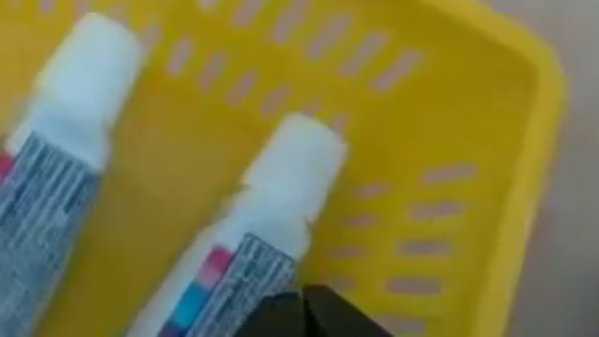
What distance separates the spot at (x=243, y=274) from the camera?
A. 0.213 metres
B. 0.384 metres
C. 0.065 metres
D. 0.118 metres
D
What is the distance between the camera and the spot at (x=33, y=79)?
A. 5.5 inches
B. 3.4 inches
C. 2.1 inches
A
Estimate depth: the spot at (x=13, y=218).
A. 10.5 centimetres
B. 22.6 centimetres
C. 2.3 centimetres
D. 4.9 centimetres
A
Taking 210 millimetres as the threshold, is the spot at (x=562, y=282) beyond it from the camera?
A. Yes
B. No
B
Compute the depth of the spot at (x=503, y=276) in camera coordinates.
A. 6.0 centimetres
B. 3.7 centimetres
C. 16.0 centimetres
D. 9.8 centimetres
D
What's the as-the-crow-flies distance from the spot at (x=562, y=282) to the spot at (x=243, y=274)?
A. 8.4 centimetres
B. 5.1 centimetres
A
